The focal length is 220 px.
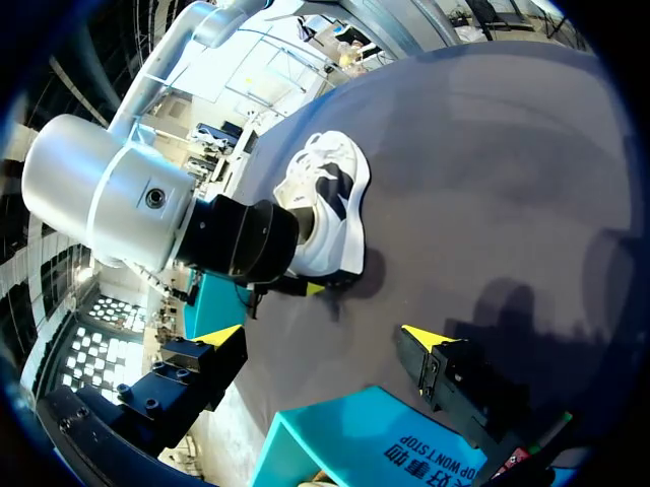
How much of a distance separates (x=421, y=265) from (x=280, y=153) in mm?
640

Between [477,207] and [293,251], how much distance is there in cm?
20.5

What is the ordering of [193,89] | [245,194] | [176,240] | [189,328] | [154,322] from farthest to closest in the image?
[154,322] > [193,89] > [245,194] > [189,328] > [176,240]

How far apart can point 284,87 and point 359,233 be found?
13.185 feet

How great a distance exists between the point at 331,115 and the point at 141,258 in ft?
1.824

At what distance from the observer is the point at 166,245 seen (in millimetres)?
132

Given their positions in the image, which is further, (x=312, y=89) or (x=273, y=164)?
(x=312, y=89)

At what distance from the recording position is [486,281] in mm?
169

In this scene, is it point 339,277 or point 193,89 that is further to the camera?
point 193,89

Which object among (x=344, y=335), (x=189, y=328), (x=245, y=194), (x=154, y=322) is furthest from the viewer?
(x=154, y=322)

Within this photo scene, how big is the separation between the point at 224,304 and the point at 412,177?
50.7 centimetres

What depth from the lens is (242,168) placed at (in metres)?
1.463

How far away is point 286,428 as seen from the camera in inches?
5.46

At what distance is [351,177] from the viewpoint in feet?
1.036

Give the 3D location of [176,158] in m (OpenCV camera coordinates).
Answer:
(-4.588, -2.809, 5.136)

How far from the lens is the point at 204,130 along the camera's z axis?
3.200 meters

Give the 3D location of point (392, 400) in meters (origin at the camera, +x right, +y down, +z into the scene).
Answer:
(0.080, 0.175, 0.193)

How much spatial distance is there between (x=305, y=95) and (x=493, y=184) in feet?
10.536

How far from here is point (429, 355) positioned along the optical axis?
0.233 feet

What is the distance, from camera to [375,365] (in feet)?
0.778

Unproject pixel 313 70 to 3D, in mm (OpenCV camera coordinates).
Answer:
(-134, -2469, 2218)

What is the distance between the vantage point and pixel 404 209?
27.1 cm
